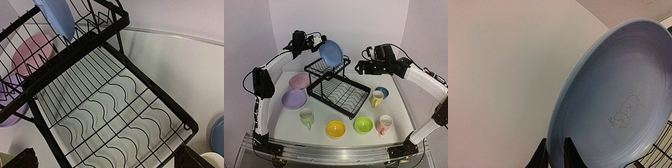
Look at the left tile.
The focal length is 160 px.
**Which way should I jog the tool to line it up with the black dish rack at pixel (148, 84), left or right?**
right

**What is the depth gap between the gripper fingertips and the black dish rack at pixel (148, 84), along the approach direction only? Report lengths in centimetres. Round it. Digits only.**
28

